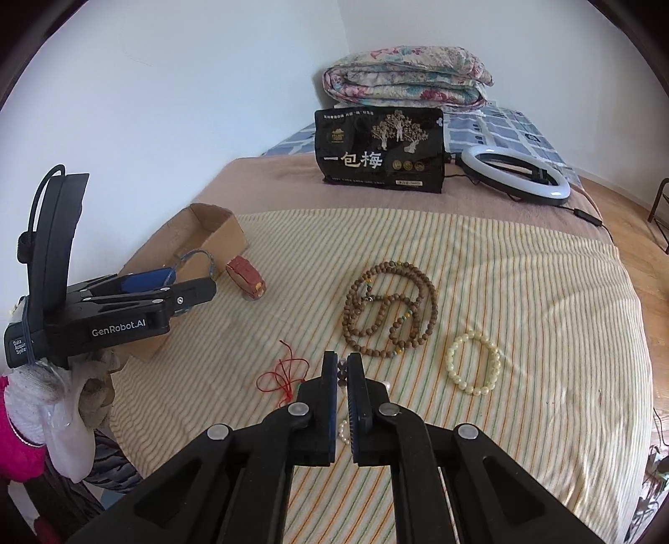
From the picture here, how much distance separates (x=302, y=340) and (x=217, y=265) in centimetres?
18.4

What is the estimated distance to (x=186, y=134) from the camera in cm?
51.9

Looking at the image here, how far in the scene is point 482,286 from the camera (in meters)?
0.261

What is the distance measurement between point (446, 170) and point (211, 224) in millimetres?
474

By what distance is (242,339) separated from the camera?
0.920 ft

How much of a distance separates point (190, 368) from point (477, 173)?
55.1cm

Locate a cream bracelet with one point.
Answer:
(475,362)

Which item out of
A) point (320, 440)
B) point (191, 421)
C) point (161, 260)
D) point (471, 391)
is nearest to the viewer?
point (320, 440)

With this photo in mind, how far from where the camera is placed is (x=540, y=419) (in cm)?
15.6

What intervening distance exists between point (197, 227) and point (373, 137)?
375 millimetres

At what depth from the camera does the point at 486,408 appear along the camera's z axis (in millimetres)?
182

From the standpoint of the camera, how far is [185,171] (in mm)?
565

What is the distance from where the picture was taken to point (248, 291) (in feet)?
1.032

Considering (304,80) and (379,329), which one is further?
(304,80)

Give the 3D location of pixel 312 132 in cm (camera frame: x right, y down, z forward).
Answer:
(-9.3, -60.5, 85.1)

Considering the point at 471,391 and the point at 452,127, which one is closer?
the point at 471,391

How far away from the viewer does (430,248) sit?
1.023 ft

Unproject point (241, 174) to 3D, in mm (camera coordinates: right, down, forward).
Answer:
(-259, -317, 619)
